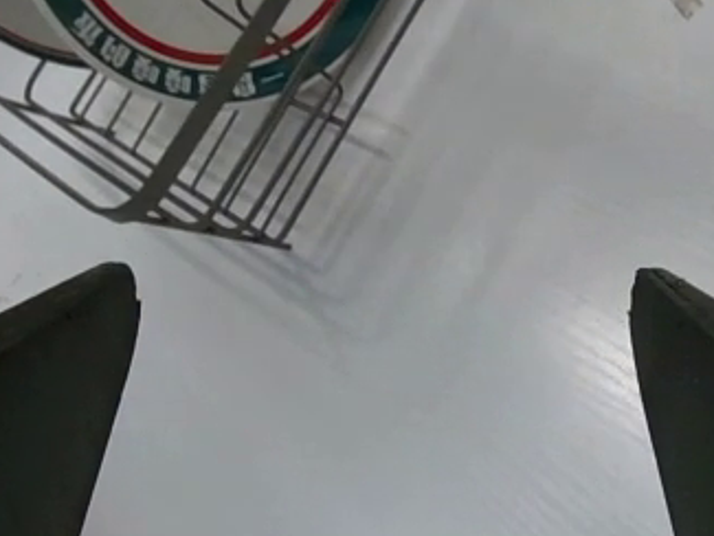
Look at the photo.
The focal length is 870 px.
Guess how far pixel (367,23) is from the lens. 0.400 m
Quick one: depth of pixel (60,16)? 0.362 m
What's the 3D distance pixel (389,40) to pixel (60,16)? 0.152 m
distance from camera to pixel (229,521)? 0.380 m
If I'm looking through this camera, how far away is pixel (521,73)? 0.368 m
When you look at this photo, can you tell me which of the two, pixel (389,40) or pixel (442,286), is positioned farther away from the camera that took it? Pixel (389,40)
What's the distance between pixel (442,286) and pixel (367,23)? 0.134 m
From this vantage point, how far off is pixel (339,264)? 0.392 m
